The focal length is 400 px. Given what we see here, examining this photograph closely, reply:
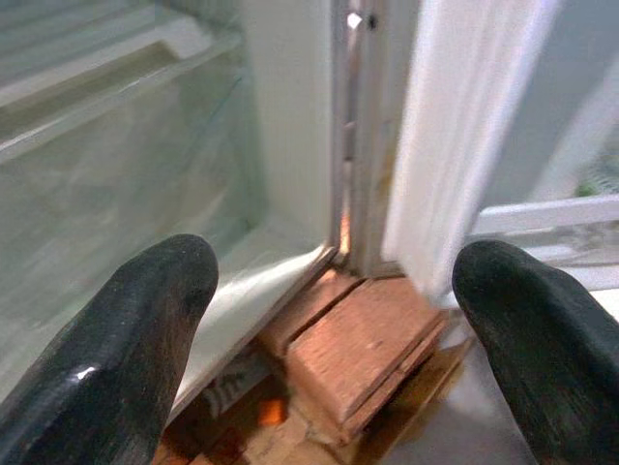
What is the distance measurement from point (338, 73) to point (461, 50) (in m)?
0.102

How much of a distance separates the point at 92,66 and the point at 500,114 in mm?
252

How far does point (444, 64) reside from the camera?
0.241 meters

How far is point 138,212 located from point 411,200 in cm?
24.1

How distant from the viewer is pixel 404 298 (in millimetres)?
499

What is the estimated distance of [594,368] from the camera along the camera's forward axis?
0.059 m

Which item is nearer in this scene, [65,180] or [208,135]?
[65,180]

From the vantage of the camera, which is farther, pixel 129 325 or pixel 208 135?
pixel 208 135

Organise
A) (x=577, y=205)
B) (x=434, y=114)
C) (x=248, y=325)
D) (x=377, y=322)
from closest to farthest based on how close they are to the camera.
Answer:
(x=434, y=114) < (x=577, y=205) < (x=248, y=325) < (x=377, y=322)

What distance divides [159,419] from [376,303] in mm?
440

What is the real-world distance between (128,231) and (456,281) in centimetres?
32.1

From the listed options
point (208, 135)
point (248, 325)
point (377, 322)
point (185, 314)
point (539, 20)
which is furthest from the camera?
point (377, 322)

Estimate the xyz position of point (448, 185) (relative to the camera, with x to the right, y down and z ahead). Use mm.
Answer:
(100, -36, 285)

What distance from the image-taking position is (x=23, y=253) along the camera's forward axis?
288 millimetres

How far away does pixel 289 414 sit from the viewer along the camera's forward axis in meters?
0.606

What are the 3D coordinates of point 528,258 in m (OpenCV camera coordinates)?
(0.046, 0.005, 0.082)

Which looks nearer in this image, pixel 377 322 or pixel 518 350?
pixel 518 350

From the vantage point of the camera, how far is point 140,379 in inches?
2.51

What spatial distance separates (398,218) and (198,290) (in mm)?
311

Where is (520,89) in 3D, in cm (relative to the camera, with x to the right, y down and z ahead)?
(10.9, -7.6, 20.3)

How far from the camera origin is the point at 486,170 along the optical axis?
0.250 meters

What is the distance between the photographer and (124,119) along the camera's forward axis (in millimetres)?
291

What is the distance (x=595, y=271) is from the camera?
1.241ft
